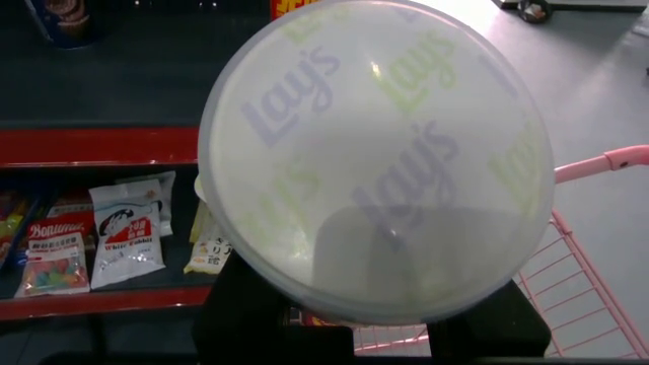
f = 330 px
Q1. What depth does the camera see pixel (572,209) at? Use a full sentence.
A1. By my estimate, pixel (572,209) is 4.9 feet from the camera.

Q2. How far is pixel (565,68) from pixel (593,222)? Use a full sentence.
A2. The distance from pixel (565,68) to pixel (593,222) is 4.5 feet.

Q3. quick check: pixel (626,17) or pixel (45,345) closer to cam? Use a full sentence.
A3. Of pixel (626,17) and pixel (45,345), the lower depth value goes to pixel (45,345).

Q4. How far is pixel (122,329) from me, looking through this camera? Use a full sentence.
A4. Along the camera's viewing axis, pixel (122,329) is 3.1 feet out.

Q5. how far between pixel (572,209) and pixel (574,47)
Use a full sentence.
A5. Pixel (572,209) and pixel (574,47) are 5.7 feet apart.

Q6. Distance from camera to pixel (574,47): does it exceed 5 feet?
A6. yes

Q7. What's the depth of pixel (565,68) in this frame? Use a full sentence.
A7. From where the picture was taken, pixel (565,68) is about 7.5 feet away.

